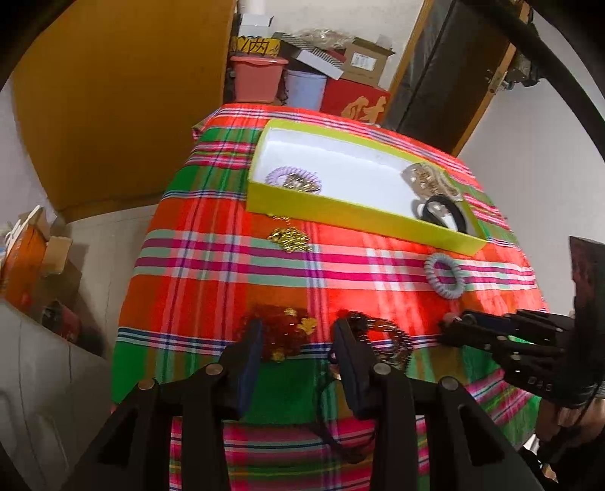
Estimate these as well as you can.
Please determine how far apart the surface at (365, 397) and the surface at (157, 328) are. I need it in centimeters.
=> 13.0
So how far is the surface at (296, 174) from the surface at (167, 115) (centimeters)?
=> 59.7
Where along the depth axis is the surface at (296, 174), counting from the camera (centimeters)?
=> 23.0
Distance between the surface at (169, 267) and the surface at (405, 385) please
I need it in centimeters.
=> 16.3
